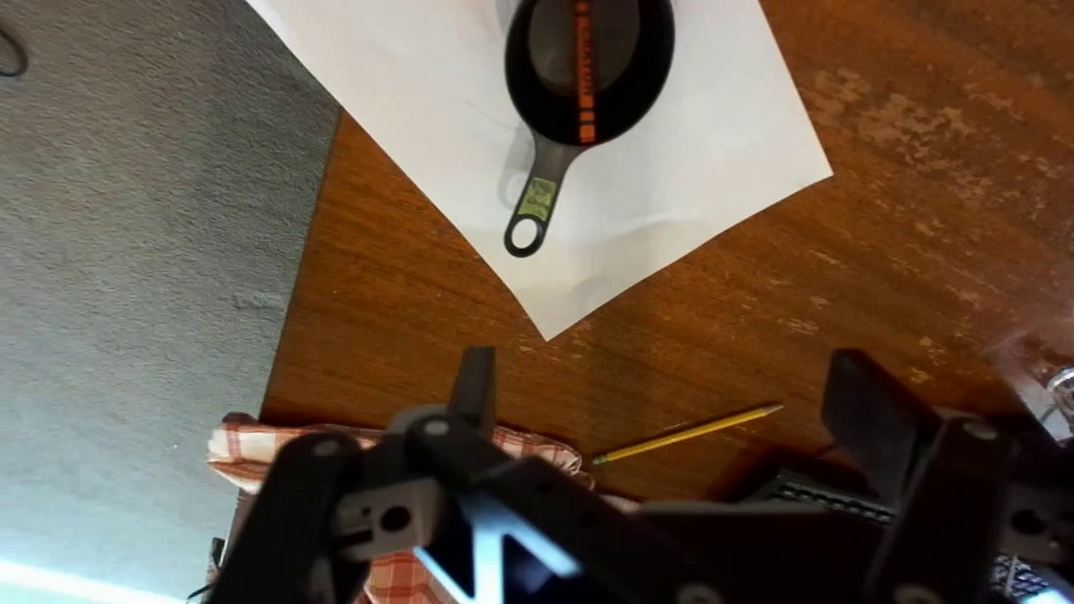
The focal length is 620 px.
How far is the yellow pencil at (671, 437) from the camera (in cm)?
53.5
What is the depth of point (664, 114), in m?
0.358
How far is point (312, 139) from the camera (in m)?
1.139
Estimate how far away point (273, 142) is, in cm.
113.7
